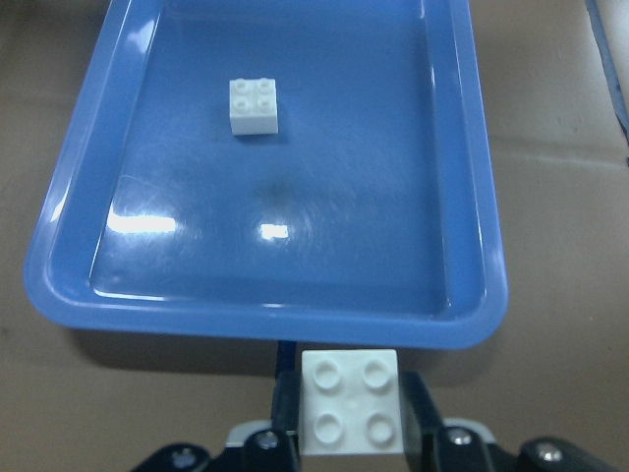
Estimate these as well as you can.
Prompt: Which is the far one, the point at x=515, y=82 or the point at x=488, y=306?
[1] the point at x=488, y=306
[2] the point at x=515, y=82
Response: 2

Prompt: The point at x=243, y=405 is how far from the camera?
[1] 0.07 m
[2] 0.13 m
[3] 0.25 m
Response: 3

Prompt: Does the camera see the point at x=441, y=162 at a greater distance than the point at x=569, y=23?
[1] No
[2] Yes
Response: 1

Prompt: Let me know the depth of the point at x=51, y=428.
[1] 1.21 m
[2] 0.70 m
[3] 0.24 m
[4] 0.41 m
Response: 3

